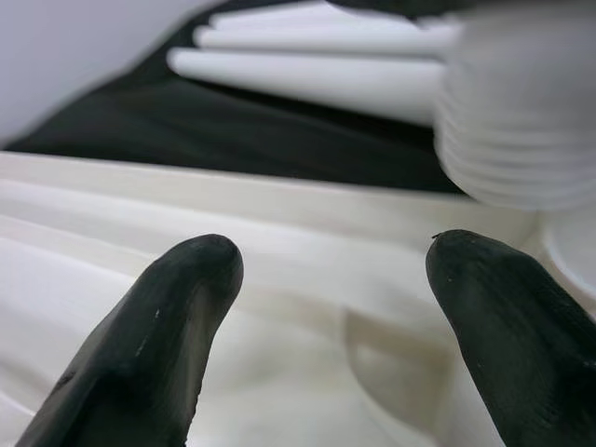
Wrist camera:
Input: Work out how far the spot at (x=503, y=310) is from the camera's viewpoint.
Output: 68 millimetres
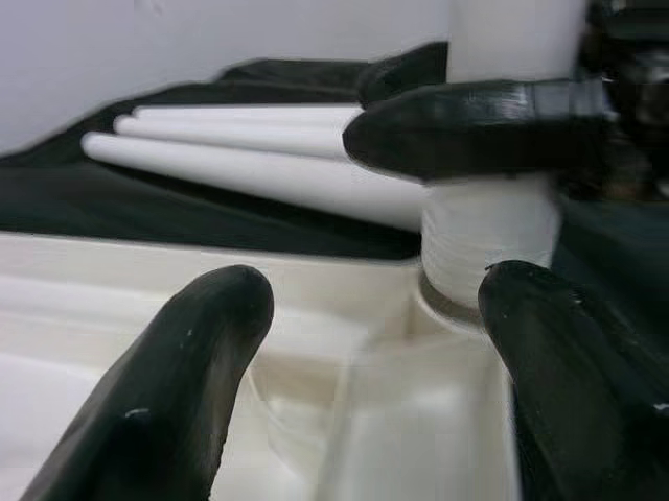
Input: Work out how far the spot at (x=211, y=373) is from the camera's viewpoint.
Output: 67 millimetres
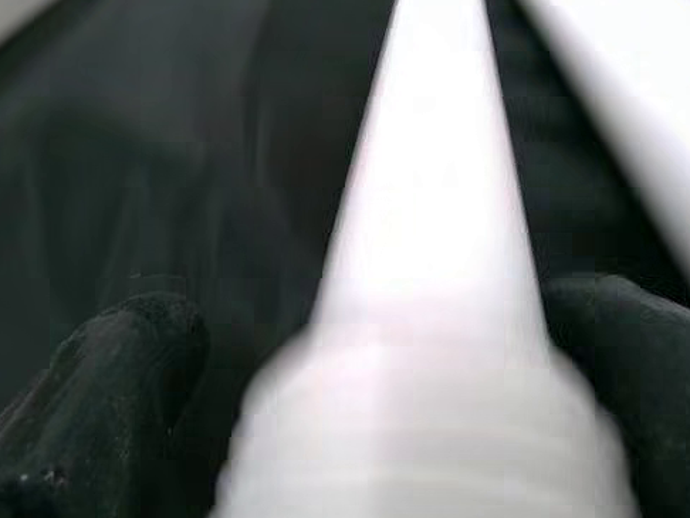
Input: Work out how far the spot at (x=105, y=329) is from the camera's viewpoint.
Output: 73 millimetres
